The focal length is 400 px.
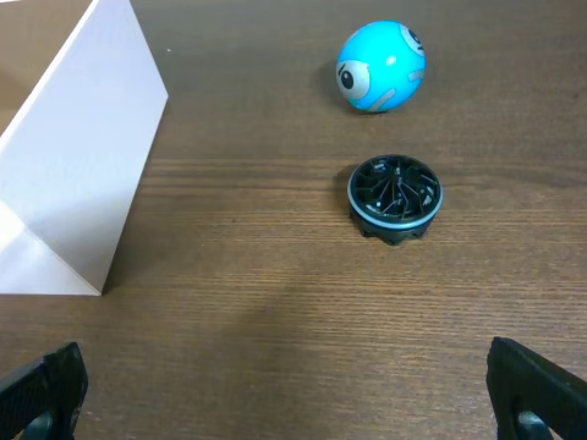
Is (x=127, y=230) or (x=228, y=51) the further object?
(x=228, y=51)

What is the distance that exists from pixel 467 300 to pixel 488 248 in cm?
3.6

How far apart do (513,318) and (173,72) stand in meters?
0.331

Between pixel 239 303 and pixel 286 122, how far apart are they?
15.0cm

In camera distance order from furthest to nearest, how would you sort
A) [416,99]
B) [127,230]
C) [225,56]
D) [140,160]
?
[225,56] > [416,99] > [140,160] > [127,230]

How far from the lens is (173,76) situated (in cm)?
35.9

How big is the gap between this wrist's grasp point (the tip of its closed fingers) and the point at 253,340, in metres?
0.119

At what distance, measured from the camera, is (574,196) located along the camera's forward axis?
244 mm

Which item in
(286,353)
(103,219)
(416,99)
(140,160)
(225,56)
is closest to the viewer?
(286,353)

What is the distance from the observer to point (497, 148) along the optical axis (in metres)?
0.271

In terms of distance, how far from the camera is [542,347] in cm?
19.5

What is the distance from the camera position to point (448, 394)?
7.35 inches

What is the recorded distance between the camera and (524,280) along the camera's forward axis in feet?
0.708

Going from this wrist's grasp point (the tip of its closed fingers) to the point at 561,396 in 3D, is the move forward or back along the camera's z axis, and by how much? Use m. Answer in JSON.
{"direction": "back", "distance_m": 0.025}

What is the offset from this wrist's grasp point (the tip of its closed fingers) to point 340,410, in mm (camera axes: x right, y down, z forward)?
(26, 54, 92)

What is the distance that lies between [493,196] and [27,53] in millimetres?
364

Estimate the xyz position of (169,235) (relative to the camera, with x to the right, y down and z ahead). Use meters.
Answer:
(-0.081, 0.010, 0.254)

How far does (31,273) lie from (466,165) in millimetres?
272

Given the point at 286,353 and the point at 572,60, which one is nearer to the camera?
the point at 286,353

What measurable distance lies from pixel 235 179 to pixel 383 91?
0.382 feet

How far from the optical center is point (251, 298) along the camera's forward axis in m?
0.223

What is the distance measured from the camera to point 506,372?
8.7cm

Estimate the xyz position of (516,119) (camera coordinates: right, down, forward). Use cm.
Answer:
(15.7, -7.1, 28.5)

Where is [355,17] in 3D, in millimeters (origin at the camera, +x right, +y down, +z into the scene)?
(59, -197, 386)

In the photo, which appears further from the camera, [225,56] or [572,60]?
[225,56]

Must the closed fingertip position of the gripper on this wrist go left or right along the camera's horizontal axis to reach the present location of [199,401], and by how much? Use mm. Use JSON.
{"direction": "left", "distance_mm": 42}

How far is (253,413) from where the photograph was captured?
189mm
